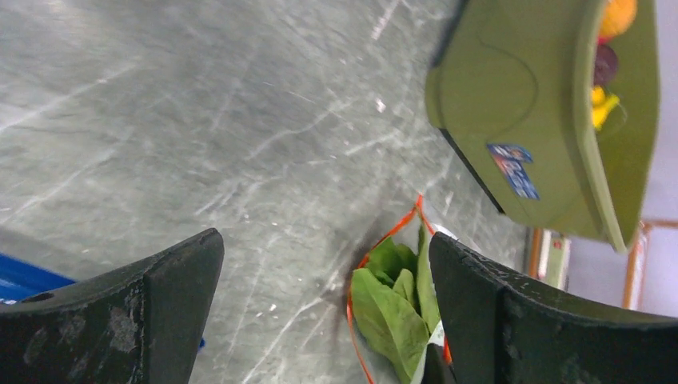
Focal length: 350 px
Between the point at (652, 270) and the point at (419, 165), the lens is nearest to the point at (419, 165).
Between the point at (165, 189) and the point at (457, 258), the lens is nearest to the point at (457, 258).
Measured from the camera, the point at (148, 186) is 22.1 cm away.
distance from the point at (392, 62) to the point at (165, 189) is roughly 25.9 cm
